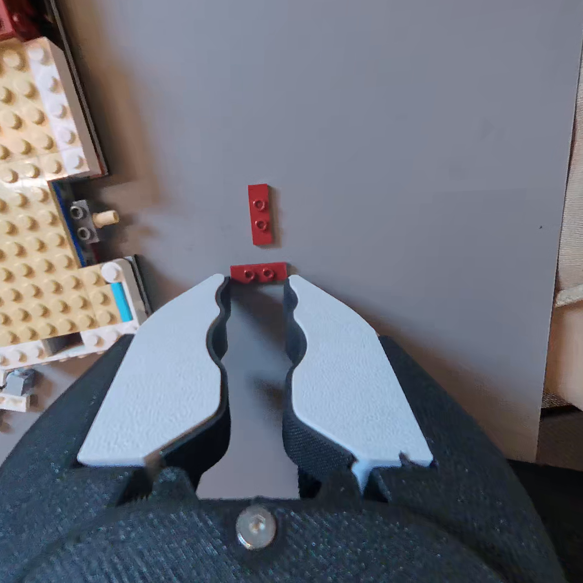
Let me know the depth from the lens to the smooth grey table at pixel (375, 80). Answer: 134 millimeters.
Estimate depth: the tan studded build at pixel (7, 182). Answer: 106 millimeters.
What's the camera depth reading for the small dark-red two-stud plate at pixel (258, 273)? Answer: 142 millimeters.
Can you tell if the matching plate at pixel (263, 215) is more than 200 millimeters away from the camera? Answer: No.
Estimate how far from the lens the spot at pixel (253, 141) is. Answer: 133 millimeters.
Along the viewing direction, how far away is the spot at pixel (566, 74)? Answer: 142 millimeters.
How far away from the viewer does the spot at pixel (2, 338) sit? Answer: 117 millimeters.
